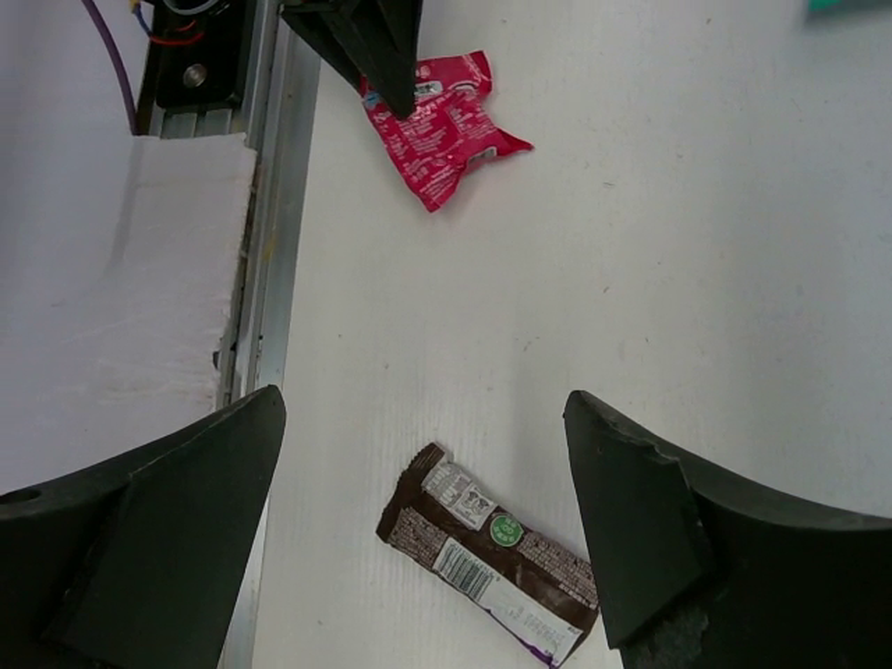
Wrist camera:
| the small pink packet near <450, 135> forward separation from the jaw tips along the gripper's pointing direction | 233mm |
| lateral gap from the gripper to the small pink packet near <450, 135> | 7mm right |
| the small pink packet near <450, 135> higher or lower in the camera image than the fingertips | higher |
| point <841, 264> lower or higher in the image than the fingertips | higher |
